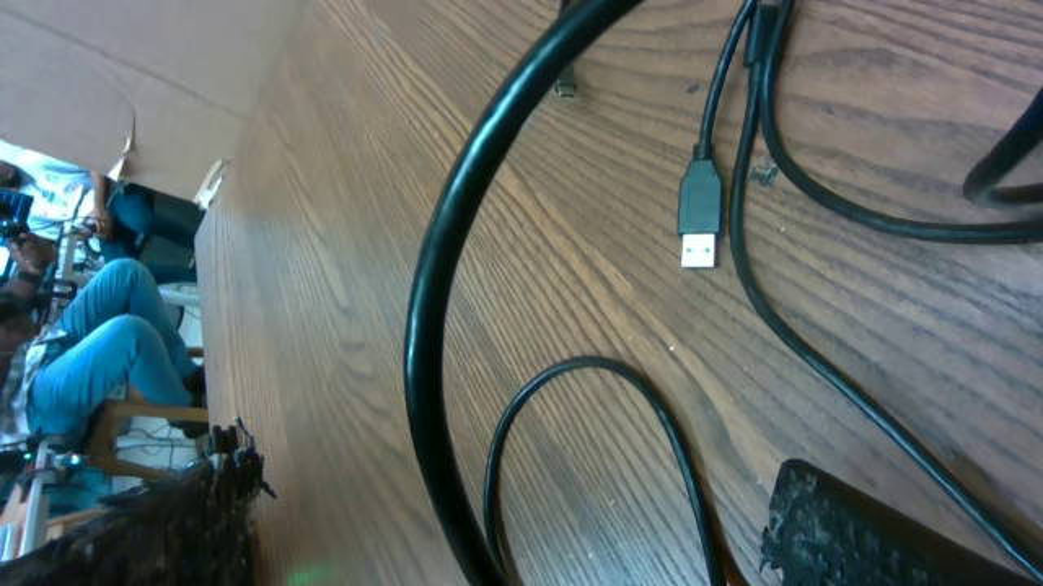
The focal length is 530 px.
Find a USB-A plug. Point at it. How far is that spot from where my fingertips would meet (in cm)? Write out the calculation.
Where the fingertips would meet: at (515, 484), depth ~ 9.5 cm
USB-A plug: at (701, 201), depth ~ 20.3 cm
Forward = object depth - fingertip depth = 20.3 - 9.5 = 10.8 cm
Right of the fingertips ~ 7.1 cm
Down from the fingertips ~ -6.9 cm
Straight-line distance = sqrt(forward**2 + right**2 + down**2) = sqrt(10.8**2 + 7.1**2 + (-6.9)**2) = 14.7 cm
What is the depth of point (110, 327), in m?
1.567
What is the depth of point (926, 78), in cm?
16.6
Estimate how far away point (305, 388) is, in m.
0.417
